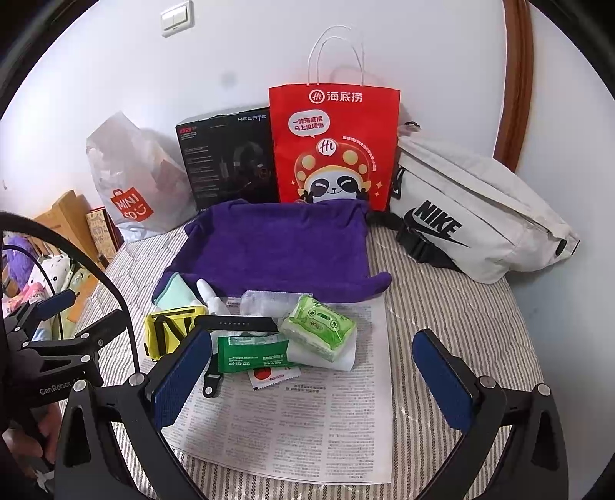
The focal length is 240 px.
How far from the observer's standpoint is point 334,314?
10.30 inches

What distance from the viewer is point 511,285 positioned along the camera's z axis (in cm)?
34.8

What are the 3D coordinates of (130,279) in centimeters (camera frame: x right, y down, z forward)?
(-38.8, 3.8, 39.8)

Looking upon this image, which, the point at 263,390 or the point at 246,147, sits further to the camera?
the point at 246,147

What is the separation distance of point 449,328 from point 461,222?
0.171 m

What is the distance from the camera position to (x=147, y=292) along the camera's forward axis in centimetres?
37.3

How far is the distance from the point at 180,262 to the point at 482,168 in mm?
539

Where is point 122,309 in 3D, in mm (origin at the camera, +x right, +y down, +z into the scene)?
(-146, 37, 137)

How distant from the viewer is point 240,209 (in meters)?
0.481

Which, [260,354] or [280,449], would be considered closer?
[280,449]

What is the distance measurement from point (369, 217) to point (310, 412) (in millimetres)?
373

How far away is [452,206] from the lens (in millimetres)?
338

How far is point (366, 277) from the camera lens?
0.326 metres

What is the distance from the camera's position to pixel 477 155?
0.289m

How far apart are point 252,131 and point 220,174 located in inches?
4.79

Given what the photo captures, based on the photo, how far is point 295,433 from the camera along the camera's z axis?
0.701 feet

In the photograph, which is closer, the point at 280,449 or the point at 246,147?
the point at 280,449
